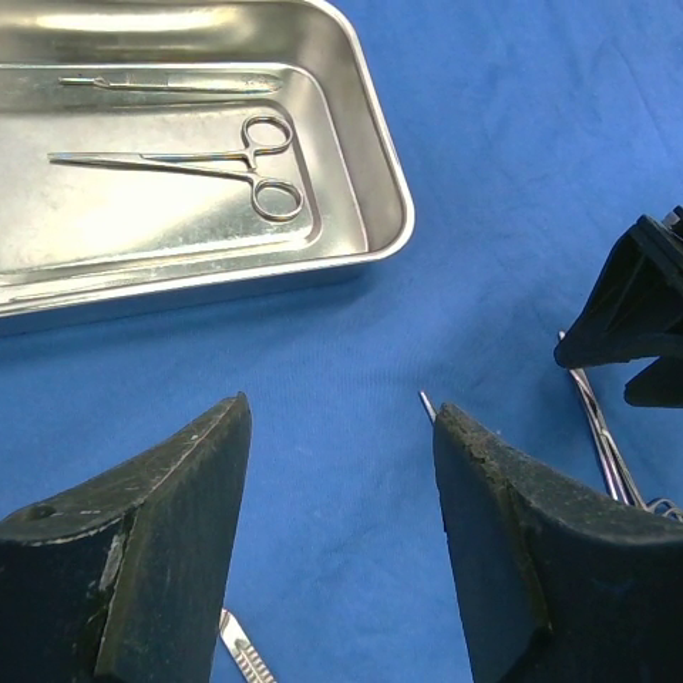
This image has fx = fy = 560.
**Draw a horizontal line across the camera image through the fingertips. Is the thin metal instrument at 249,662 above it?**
No.

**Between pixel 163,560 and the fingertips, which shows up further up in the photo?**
The fingertips.

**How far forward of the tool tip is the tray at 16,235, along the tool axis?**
13cm.

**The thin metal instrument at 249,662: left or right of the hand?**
Left.

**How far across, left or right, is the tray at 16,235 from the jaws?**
Left: 16cm.

